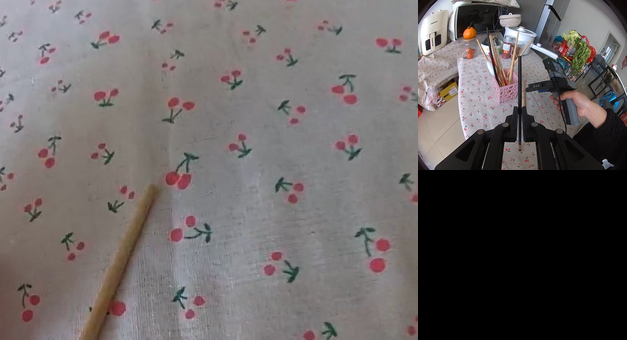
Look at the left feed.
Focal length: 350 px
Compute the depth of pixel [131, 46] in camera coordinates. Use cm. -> I'd estimate 22.4 centimetres.
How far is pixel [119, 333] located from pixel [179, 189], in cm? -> Looks like 6.5 centimetres.
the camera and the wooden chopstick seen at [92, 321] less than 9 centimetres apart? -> No
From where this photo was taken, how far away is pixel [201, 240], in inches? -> Roughly 6.4 inches.
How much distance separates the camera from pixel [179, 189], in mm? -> 177 millimetres or so.
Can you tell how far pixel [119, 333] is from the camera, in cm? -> 15.2 centimetres.
